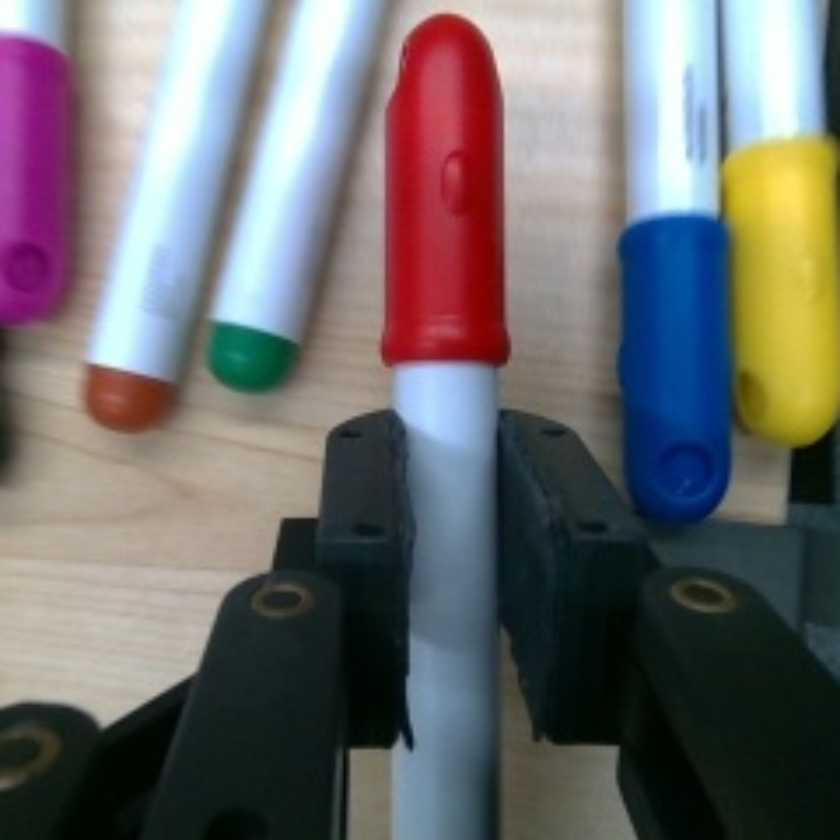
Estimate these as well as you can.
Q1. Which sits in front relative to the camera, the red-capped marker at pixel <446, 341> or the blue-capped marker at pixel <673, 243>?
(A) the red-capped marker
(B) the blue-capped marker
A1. A

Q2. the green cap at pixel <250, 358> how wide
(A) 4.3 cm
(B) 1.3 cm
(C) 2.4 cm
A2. B

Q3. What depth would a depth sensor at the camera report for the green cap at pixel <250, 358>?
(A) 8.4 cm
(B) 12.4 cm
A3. B

